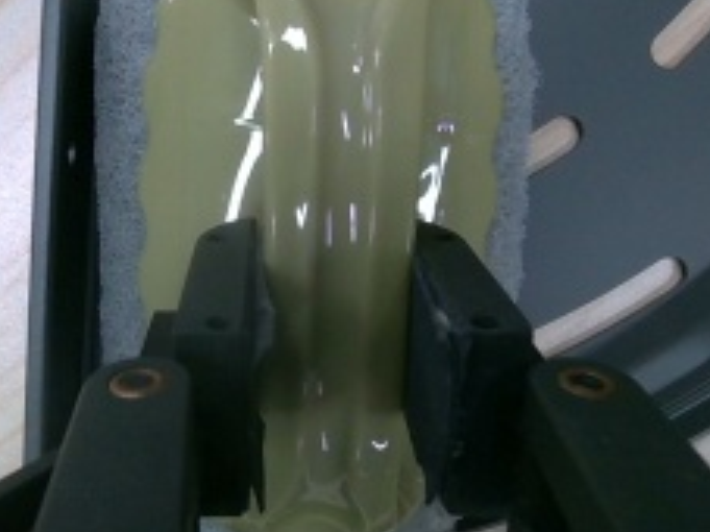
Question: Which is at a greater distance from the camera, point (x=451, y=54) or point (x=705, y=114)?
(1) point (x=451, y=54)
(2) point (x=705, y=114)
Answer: 2

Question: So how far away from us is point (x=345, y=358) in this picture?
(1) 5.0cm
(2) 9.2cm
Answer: 2

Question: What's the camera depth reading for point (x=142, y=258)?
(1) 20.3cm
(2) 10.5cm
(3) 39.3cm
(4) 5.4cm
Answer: 2

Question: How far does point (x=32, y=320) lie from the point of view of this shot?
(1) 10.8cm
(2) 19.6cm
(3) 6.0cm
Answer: 1

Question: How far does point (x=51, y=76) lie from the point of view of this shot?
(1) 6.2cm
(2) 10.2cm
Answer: 2

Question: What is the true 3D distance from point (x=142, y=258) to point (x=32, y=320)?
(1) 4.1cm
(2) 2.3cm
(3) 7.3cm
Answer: 2

